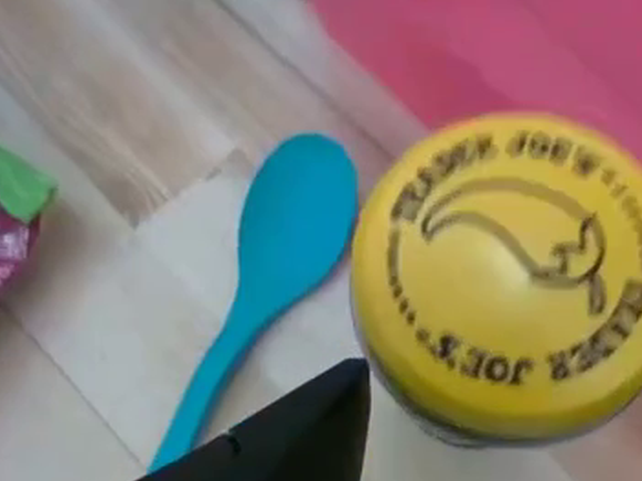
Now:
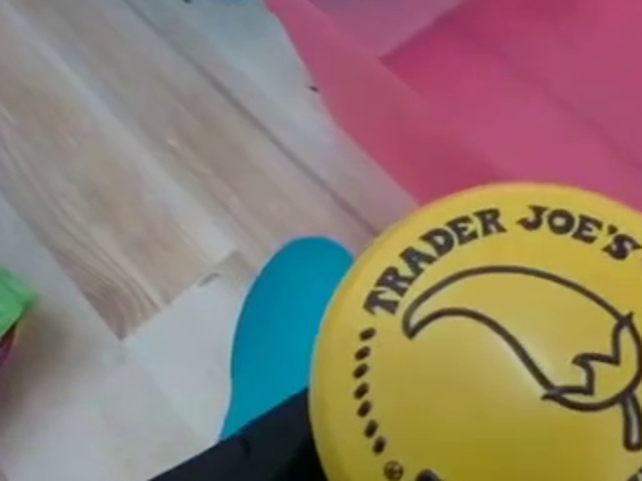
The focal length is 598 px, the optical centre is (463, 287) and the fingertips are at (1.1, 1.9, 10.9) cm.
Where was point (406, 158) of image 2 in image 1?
[399, 67]
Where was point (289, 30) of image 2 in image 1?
out of view
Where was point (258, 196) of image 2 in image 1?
[255, 98]
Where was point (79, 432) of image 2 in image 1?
[104, 308]
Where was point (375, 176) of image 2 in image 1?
[364, 81]
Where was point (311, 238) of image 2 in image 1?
[306, 135]
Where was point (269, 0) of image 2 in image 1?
out of view
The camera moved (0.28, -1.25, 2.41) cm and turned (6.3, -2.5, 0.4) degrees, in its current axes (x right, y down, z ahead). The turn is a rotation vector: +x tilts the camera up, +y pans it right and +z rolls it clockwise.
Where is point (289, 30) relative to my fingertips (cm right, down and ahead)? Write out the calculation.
Match in image 1: out of view, so can't triangulate
Depth ≈ 16.6 cm
Right of the camera = (x - centre x) · depth / focal length = (289 - 463) · 16.6 / 598 = -4.8 cm
Down from the camera = (y - centre y) · depth / focal length = (30 - 287) · 16.6 / 598 = -7.1 cm
Offset = (right, down, depth) - fingertips = (-4.8, -7.1, 16.6) - (1.1, 1.9, 10.9) = (-5.9, -9.0, 5.7) cm
Between the fingers? no
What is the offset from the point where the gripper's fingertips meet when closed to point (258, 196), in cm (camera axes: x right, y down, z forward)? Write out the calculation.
Match in image 1: (255, 98)
Lens distortion: small
Corrected for the turn = (255, 98) rotated by (-6.3, 2.5, -0.4) degrees = (288, 172)
Shift in x = 288 - 258 = 30 px
Pixels from centre = 288 - 463 = -175 px
Depth = (focal length · move right - pixels from centre · move ahead) / shift = (598 · 0.28 - (-175) · 2.41) / 30 = (167.44 - (-421.75)) / 30 = 589.19 / 30 = 19.6 cm
Right of the camera = (x - centre x) · depth / focal length = (258 - 463) · 19.6 / 598 = -6.7 cm
Down from the camera = (y - centre y) · depth / focal length = (196 - 287) · 19.6 / 598 = -3.0 cm
Offset = (right, down, depth) - fingertips = (-6.7, -3.0, 19.6) - (1.1, 1.9, 10.9) = (-7.8, -4.9, 8.7) cm
Between the fingers? no
